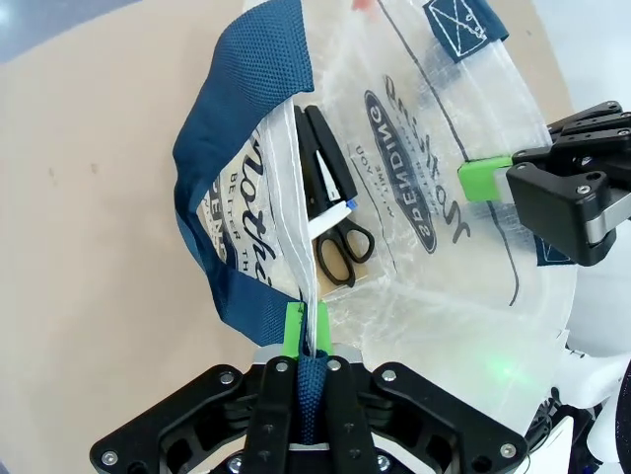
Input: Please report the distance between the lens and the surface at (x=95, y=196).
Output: 34.1 cm
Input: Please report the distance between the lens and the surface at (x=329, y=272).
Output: 37.1 cm
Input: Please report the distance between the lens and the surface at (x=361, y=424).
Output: 8.5 cm
